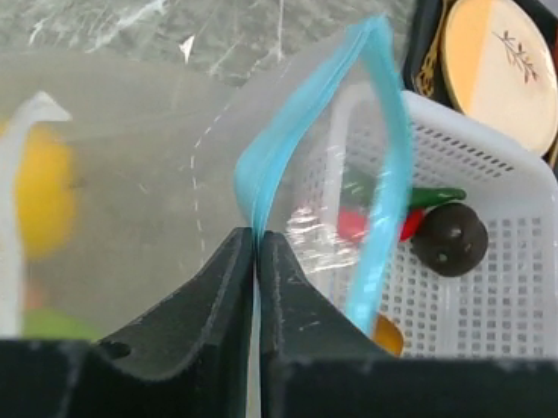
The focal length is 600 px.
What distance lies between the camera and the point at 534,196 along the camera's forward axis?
0.536 meters

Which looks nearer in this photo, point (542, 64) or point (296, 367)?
point (296, 367)

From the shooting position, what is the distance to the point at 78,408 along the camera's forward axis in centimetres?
3.3

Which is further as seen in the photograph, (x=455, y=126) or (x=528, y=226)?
(x=528, y=226)

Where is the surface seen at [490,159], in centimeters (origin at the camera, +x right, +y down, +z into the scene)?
(18.4, -4.3, 51.2)

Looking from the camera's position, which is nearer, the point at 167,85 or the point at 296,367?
the point at 296,367

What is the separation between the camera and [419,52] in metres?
0.605

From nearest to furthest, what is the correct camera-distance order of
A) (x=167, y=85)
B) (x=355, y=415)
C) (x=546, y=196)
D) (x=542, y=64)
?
(x=355, y=415), (x=167, y=85), (x=546, y=196), (x=542, y=64)

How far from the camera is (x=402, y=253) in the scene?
55.3 cm

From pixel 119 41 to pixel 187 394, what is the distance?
42.7 cm

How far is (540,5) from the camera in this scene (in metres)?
0.723

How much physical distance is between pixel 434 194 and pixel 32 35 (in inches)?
14.16

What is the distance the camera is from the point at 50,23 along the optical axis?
40.8 centimetres

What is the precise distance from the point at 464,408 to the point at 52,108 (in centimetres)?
41.2

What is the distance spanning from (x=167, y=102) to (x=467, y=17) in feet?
1.274

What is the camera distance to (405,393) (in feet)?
0.108

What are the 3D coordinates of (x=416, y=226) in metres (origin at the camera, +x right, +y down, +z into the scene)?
(0.125, 0.015, 0.543)

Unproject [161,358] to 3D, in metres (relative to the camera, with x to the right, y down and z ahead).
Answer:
(-0.014, 0.018, 0.073)

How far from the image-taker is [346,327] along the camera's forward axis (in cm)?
8.8

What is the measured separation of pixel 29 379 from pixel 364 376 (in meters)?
0.019

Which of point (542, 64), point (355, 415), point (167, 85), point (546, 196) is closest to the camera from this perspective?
point (355, 415)

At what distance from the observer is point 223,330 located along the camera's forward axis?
0.283 ft

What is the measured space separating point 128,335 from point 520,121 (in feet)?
2.256
